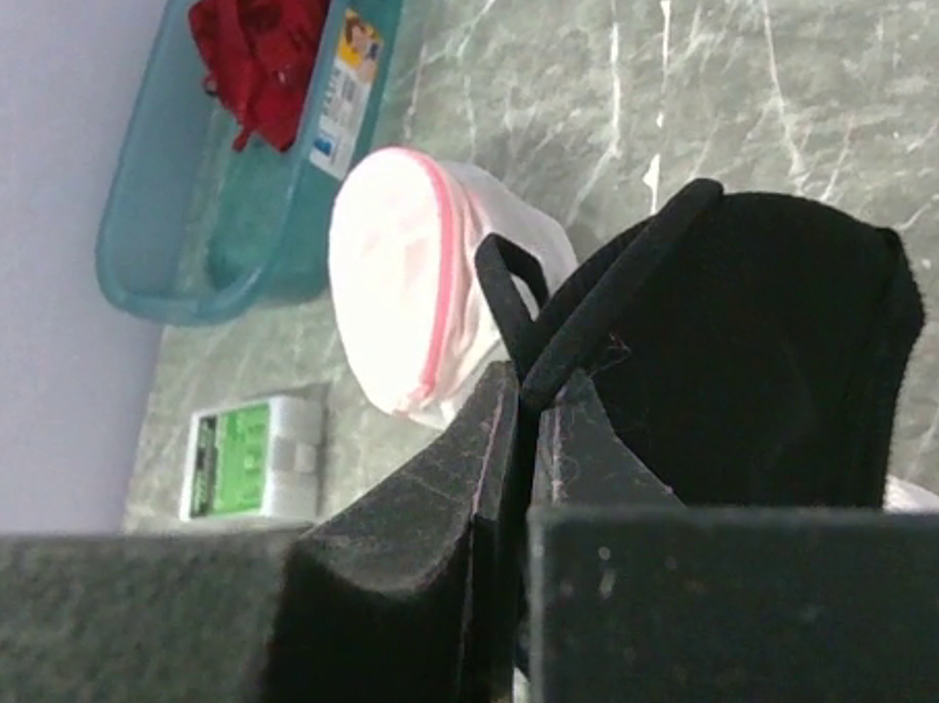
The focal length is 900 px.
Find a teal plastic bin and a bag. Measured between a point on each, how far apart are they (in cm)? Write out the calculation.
Teal plastic bin: at (216, 212), depth: about 81.5 cm
Bag: at (417, 204), depth: about 51.4 cm
Difference across the image: about 23.8 cm
Depth difference = 81.5 - 51.4 = 30.1 cm
Distance = sqrt(difference across the image^2 + depth difference^2) = sqrt(23.8^2 + 30.1^2) = 38.4 cm
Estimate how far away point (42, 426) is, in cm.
74.3
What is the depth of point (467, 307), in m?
0.490
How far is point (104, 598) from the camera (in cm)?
3.2
